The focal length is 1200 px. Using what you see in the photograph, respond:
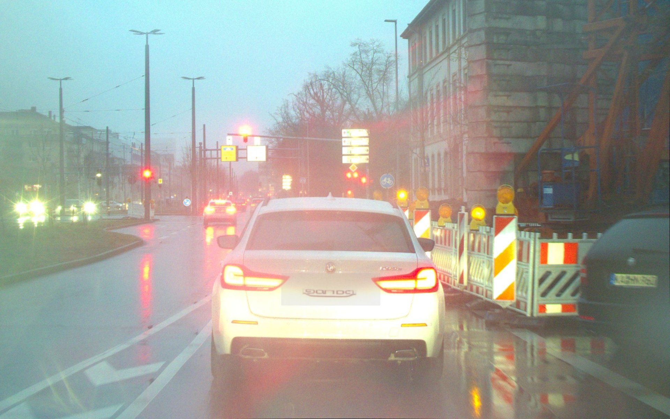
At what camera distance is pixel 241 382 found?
815cm

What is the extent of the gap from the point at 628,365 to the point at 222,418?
7250 mm

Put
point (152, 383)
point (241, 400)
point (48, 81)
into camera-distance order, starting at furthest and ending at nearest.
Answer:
point (48, 81) > point (152, 383) > point (241, 400)

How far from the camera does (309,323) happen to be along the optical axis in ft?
27.2

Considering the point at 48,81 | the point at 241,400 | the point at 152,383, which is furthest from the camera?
the point at 48,81

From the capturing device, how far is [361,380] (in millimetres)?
8253

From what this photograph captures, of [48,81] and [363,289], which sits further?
[48,81]

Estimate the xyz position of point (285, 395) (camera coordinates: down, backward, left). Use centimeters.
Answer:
(129, -816, 32)

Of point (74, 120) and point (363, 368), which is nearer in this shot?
point (363, 368)

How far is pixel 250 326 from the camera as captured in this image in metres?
8.25

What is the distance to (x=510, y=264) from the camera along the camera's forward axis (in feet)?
47.4

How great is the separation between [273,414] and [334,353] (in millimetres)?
586

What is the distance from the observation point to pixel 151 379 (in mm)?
8195

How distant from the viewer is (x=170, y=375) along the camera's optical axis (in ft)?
26.7

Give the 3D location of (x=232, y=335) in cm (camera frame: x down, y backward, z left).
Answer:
(89, -827, 69)

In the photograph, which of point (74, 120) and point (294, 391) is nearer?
point (294, 391)

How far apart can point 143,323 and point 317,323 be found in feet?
3.91

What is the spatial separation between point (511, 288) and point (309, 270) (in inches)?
260

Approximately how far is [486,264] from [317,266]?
21.3 ft

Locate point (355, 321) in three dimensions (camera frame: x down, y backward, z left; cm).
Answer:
(79, -826, -15)

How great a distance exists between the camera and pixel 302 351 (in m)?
8.19

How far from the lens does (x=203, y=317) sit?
829 centimetres

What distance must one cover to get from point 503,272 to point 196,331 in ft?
22.4
